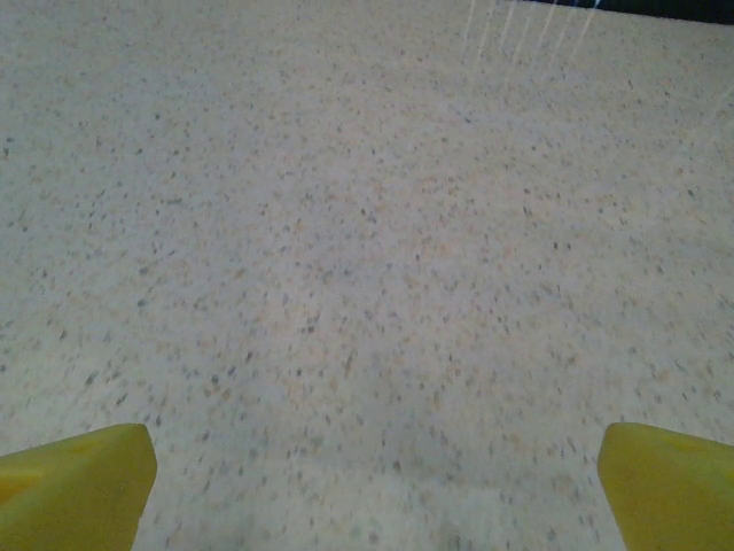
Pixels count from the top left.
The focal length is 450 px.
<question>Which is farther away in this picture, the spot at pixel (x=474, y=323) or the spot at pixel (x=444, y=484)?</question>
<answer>the spot at pixel (x=474, y=323)</answer>
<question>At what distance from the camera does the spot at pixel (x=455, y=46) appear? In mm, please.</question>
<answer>339 mm</answer>
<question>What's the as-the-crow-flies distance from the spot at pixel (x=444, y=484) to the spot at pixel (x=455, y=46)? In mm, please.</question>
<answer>310 mm</answer>
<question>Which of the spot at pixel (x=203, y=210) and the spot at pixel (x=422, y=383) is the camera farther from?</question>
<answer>the spot at pixel (x=203, y=210)</answer>
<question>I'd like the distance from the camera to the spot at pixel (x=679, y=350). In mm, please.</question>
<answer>198 mm</answer>
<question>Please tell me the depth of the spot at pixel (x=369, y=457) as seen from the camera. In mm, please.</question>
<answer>164 mm</answer>
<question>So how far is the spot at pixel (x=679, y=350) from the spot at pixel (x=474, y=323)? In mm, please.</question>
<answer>93 mm</answer>
